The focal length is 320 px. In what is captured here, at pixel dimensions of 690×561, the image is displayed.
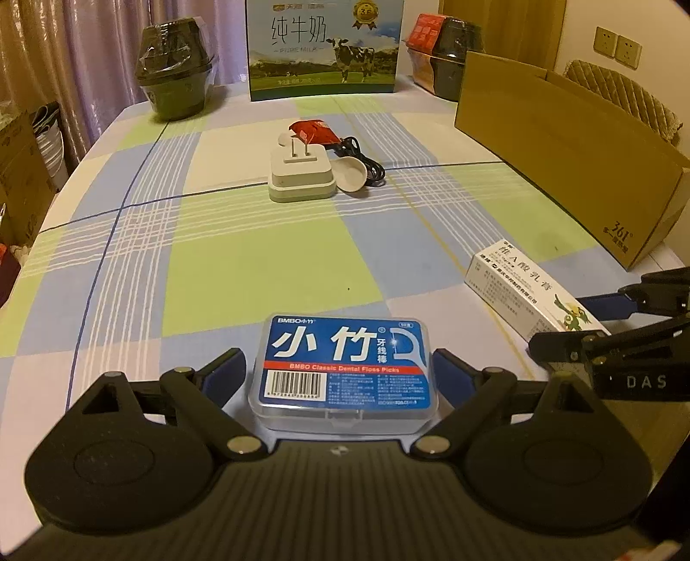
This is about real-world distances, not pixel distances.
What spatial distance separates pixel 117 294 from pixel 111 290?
0.011 meters

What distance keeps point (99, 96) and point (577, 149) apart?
5.409 feet

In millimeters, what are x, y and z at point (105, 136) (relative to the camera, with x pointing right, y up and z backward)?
(-412, 244, -417)

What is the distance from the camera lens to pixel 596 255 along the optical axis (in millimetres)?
254

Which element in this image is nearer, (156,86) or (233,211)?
(233,211)

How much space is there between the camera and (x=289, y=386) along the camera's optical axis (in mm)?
128

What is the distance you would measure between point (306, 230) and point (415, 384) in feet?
0.541

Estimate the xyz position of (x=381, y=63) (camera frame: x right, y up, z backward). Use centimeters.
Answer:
(7.7, 38.6, -49.3)

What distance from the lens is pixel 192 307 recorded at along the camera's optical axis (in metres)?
0.200

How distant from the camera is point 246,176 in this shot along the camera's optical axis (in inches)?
12.40

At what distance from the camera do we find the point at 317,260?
23.4 centimetres

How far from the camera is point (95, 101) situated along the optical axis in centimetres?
97.5

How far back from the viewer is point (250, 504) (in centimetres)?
4.3

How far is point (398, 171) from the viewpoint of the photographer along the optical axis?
0.331 m

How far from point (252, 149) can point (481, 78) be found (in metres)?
0.323

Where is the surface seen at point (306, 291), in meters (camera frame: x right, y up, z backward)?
(-0.022, -0.011, -0.214)

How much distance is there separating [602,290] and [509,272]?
0.427 feet

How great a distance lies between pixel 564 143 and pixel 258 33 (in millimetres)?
468

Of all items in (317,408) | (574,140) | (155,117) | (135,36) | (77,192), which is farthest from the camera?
(135,36)

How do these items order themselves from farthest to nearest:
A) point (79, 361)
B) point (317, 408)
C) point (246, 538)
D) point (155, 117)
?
1. point (155, 117)
2. point (79, 361)
3. point (317, 408)
4. point (246, 538)

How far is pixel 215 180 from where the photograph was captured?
0.310m

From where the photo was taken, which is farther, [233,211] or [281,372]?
[233,211]

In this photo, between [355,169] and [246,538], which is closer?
[246,538]
